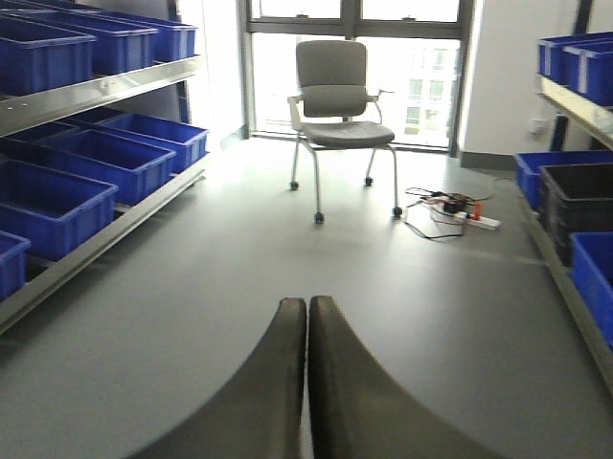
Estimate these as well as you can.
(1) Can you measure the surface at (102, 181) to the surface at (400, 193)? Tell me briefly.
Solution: 1.71m
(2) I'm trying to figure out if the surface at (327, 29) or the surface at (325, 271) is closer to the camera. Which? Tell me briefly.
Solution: Looks like the surface at (325, 271).
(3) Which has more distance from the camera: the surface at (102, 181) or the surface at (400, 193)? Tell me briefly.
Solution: The surface at (400, 193), I'd say.
